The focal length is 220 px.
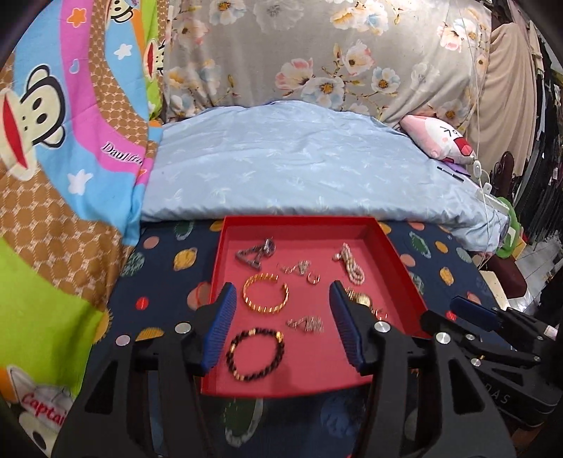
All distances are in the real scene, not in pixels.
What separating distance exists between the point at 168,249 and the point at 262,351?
0.220 m

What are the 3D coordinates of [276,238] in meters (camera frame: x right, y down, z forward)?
(-0.008, 0.015, 0.340)

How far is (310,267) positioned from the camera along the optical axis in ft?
1.017

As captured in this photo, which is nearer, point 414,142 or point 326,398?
point 326,398

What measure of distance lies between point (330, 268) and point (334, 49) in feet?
3.303

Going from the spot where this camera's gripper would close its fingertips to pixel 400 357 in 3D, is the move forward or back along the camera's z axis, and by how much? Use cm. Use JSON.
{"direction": "back", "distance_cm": 7.5}

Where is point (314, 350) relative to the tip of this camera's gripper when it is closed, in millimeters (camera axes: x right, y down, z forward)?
(37, 100, 82)

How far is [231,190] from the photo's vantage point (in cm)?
38.5

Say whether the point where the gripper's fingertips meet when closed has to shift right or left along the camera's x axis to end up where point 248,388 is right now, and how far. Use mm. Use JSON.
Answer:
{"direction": "left", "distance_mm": 32}

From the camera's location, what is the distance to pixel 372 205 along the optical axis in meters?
0.392

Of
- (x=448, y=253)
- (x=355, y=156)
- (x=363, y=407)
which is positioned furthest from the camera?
(x=355, y=156)

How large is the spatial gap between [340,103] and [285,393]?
3.875 feet

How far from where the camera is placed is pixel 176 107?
86.3cm

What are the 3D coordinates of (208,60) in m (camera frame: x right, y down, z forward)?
(-0.339, -0.778, 0.734)

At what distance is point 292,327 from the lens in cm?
23.5

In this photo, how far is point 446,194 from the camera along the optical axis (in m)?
0.504

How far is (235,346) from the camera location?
20.6 centimetres

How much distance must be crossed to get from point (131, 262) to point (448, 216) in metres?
0.684

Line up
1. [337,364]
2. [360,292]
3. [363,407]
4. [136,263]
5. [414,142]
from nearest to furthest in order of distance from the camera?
1. [363,407]
2. [337,364]
3. [360,292]
4. [136,263]
5. [414,142]

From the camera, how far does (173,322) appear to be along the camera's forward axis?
22.3cm

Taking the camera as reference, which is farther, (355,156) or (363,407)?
(355,156)

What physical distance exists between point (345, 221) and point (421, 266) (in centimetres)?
16.3

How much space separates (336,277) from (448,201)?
437 mm

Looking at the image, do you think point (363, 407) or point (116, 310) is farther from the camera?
point (116, 310)

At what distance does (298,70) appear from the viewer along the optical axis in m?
0.829

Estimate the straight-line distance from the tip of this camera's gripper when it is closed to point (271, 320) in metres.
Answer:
0.132

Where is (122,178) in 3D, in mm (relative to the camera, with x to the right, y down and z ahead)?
(-306, -96, 327)
